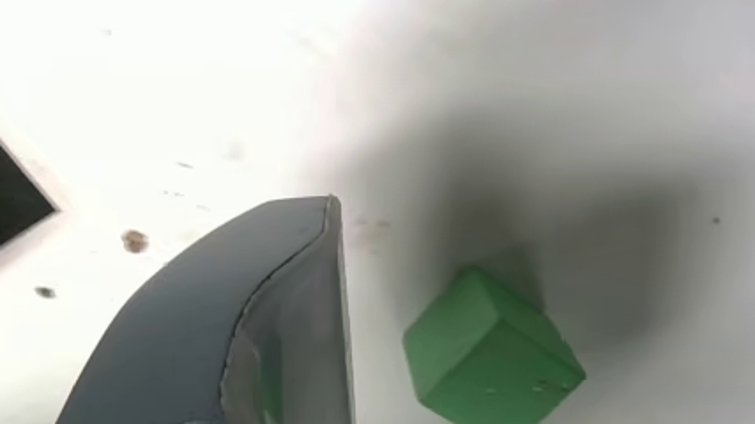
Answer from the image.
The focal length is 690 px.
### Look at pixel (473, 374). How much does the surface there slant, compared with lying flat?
~2°.

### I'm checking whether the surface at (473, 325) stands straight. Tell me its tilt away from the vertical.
~1°.

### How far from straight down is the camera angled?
~24°.

